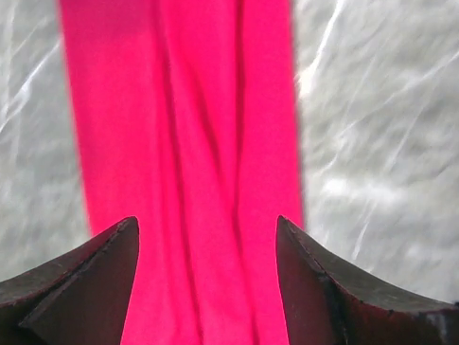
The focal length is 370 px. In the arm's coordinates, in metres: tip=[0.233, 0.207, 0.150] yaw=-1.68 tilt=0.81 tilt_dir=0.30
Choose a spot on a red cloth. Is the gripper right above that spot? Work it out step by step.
Red cloth: pixel (178, 42)
Going straight down, the gripper lands at: (286, 181)
Gap right in the image ≈ -0.085 m
Gap up in the image ≈ 0.104 m
Image right, in the arm's axes = (cos(yaw), sin(yaw)) = (cos(-1.68), sin(-1.68)) = (-0.109, -0.994)
Image up, in the arm's axes = (-sin(yaw), cos(yaw)) = (0.994, -0.109)
Move = gap right · image right + gap up · image up = -0.085 · (-0.109, -0.994) + 0.104 · (0.994, -0.109) = (0.113, 0.073) m
New position = tip + move = (0.233, 0.207) + (0.113, 0.073) = (0.346, 0.280) m
Length of the move = √(0.113² + 0.073²) = 0.135 m
Lined up (within 0.02 m)? 0.135 ≥ 0.02, so no
